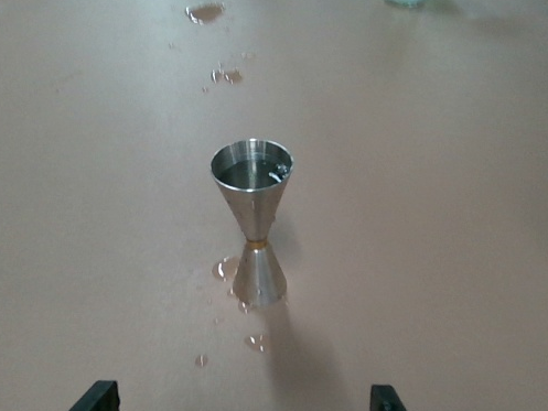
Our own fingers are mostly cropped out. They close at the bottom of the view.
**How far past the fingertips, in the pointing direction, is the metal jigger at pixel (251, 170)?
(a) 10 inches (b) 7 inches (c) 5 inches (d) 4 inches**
(d)

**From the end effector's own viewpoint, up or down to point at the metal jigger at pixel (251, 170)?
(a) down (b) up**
(b)

